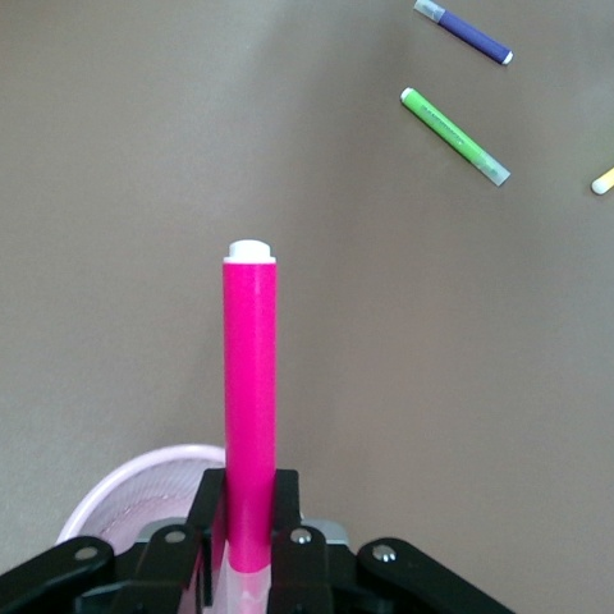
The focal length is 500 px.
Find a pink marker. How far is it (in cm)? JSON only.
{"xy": [248, 267], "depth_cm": 12.7}
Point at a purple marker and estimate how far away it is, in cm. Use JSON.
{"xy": [450, 22], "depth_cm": 57.5}
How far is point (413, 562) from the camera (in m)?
0.106
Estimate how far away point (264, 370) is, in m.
0.136
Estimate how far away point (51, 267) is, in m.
0.300
